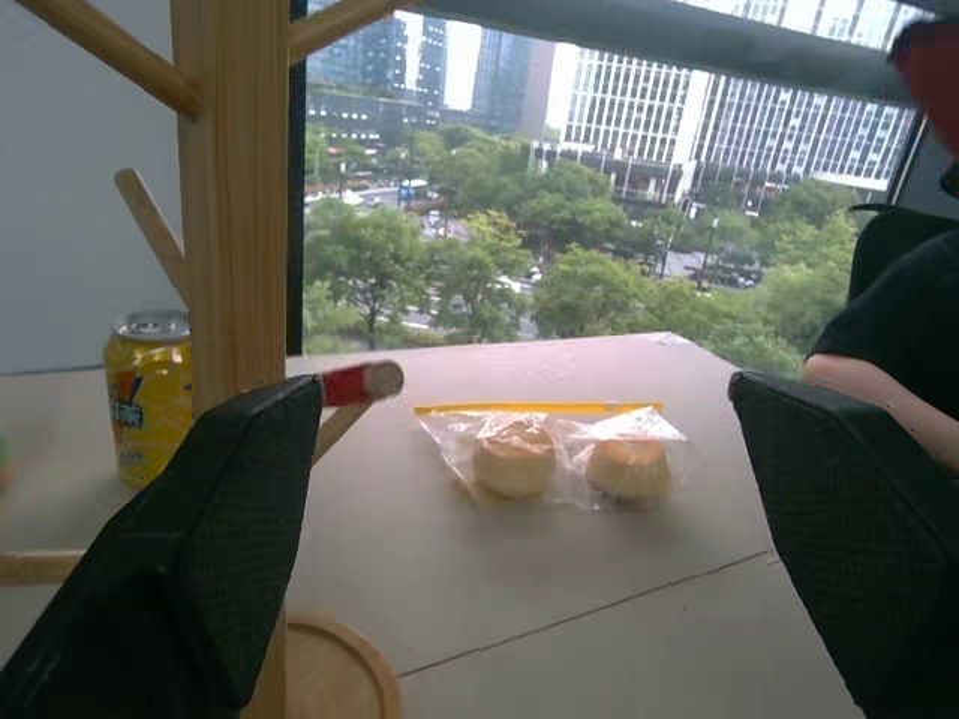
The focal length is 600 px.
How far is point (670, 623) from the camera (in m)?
0.35
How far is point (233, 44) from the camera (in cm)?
13.7
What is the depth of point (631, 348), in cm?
80.2
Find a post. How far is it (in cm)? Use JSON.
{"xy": [228, 41], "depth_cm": 13.7}
